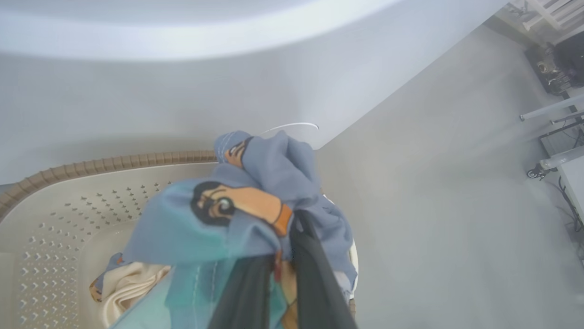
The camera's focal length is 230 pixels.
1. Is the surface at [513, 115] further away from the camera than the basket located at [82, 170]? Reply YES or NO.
YES
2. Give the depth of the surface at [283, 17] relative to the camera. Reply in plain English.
Looking through the camera, the surface at [283, 17] is about 164mm away.
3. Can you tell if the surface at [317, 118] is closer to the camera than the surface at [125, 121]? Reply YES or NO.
NO
